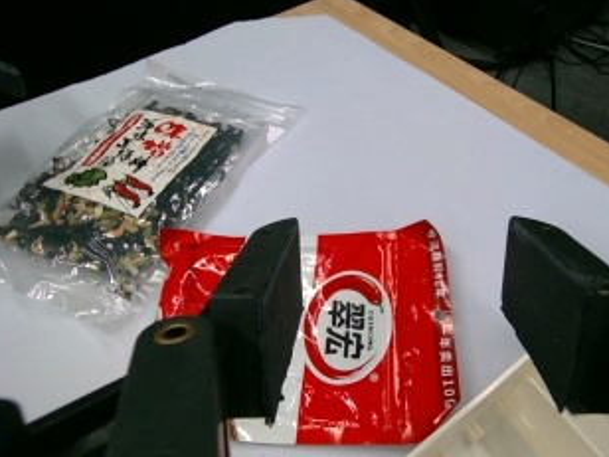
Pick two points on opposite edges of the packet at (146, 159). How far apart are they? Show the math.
Physical size ≈ 27.0 cm
Opposite edges: (33, 297), (208, 85)
Size in the image = √((208 − 33)² + (297 − 85)²) = 275 px
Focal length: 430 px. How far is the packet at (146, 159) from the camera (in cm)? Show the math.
Depth = focal length × physical size ÷ size in the image = 430 × 27.0 ÷ 275 = 42.2 cm
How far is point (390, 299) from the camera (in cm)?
30.8
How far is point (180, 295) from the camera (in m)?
0.301
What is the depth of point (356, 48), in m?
0.532
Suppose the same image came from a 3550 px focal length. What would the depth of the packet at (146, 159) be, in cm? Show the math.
Depth = focal length × physical size ÷ size in the image = 3550 × 27.0 ÷ 275 = 348.5 cm
